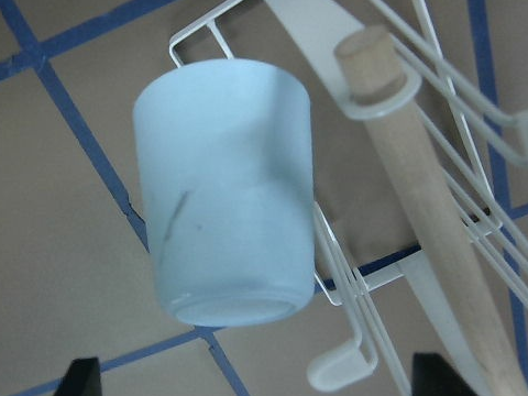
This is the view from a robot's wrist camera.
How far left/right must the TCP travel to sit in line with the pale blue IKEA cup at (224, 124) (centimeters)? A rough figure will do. 1 cm to the left
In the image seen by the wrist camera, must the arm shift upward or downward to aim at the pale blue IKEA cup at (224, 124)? up
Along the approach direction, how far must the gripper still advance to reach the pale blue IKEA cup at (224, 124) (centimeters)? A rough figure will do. ~1 cm
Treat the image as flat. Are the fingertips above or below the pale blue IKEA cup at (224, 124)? below
